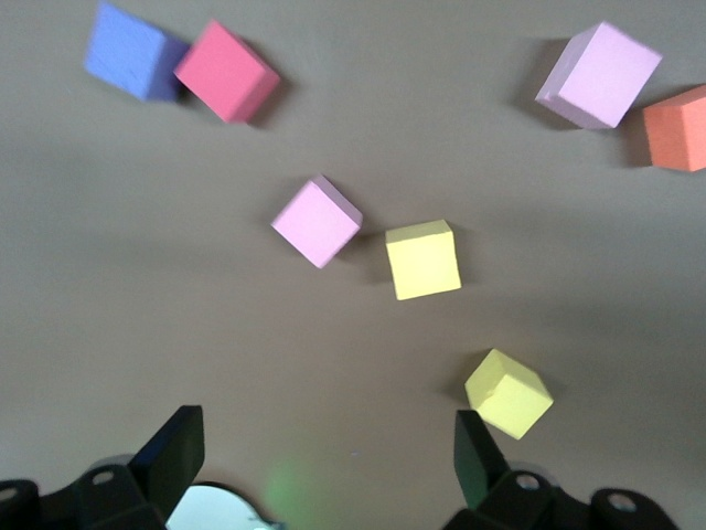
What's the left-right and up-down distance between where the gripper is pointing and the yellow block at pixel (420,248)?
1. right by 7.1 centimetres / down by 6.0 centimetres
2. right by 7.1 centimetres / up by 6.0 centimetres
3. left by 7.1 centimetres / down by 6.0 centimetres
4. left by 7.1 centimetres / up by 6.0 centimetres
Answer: 2
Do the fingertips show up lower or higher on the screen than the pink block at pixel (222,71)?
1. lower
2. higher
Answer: 1
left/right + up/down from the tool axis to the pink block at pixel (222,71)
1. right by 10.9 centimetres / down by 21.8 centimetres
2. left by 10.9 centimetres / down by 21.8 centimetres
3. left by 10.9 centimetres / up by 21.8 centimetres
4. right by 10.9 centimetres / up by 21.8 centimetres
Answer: 3
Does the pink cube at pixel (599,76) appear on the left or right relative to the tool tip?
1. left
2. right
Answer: 2
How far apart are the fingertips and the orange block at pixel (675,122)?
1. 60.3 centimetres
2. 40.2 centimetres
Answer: 2
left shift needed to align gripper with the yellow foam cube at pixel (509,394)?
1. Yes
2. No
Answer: 2
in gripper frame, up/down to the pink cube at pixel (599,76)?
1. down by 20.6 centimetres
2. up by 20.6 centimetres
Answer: 2
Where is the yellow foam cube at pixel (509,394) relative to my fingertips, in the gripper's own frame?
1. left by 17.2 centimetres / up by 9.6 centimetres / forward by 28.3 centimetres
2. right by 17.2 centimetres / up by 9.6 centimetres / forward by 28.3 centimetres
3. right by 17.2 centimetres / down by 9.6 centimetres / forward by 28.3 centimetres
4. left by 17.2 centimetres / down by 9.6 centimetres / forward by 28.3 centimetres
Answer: 3
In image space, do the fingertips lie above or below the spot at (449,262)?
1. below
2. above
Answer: 1
